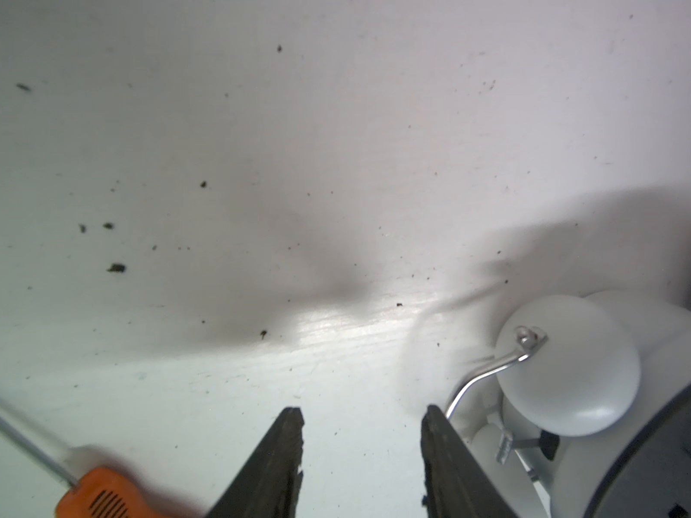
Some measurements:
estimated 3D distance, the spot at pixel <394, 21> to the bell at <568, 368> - 123mm.
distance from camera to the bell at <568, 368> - 99mm.
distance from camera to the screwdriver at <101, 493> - 113mm.
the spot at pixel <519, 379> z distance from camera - 109mm.
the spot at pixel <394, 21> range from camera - 85mm.
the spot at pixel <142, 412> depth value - 116mm.
